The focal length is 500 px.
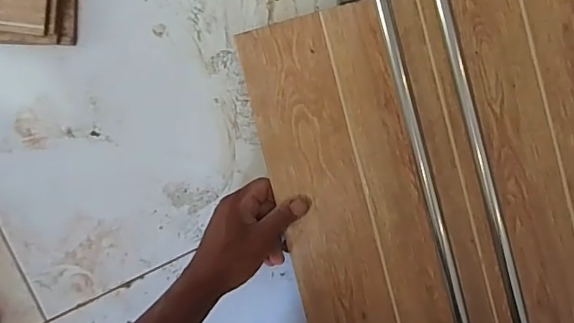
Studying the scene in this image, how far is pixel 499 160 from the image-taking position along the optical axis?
488 millimetres

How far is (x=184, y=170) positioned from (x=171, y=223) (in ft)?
0.21

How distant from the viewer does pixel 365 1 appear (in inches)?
20.17

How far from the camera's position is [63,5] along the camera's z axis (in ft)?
2.00

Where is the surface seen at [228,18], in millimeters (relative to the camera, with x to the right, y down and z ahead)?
(-63, -161, 583)

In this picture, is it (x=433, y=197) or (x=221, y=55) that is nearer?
(x=433, y=197)

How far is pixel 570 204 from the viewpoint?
474 mm

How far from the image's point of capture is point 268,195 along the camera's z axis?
0.55m

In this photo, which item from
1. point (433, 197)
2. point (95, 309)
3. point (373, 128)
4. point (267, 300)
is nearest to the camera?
point (433, 197)

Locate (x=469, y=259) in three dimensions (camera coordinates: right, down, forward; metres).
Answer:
(0.192, 0.104, 0.502)

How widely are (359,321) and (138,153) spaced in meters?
0.32

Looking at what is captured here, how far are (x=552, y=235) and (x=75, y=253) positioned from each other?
0.54 metres

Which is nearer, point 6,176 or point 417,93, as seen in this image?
point 417,93

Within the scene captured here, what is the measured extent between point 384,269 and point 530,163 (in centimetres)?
19.0

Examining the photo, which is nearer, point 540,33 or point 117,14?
point 540,33

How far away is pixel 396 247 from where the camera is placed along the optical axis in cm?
51.8

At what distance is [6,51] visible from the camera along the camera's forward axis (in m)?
0.63

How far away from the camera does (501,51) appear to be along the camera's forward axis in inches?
19.00

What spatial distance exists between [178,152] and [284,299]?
0.21 meters

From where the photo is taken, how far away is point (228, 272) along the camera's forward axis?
0.51m

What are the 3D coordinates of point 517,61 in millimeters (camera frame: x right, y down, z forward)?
(235, -103, 480)

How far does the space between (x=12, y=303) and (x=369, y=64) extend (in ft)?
1.67

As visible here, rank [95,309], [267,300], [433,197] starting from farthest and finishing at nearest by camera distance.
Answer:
[95,309]
[267,300]
[433,197]
